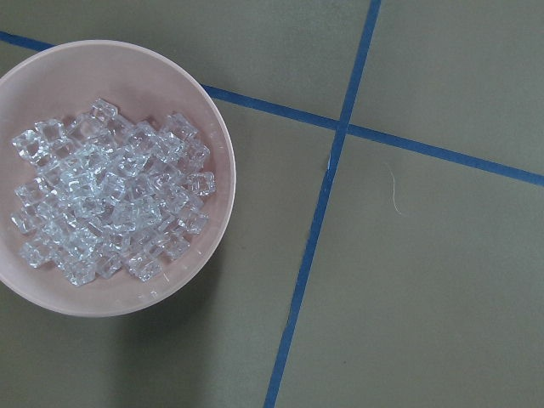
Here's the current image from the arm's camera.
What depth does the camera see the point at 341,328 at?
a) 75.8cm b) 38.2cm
b) 38.2cm

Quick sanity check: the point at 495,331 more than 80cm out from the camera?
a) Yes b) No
b) No

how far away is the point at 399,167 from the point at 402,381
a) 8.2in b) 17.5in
a) 8.2in

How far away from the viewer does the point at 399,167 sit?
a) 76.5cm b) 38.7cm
b) 38.7cm

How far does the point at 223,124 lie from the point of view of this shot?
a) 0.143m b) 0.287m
b) 0.287m

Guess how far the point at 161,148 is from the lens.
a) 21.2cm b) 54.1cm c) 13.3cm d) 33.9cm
d) 33.9cm

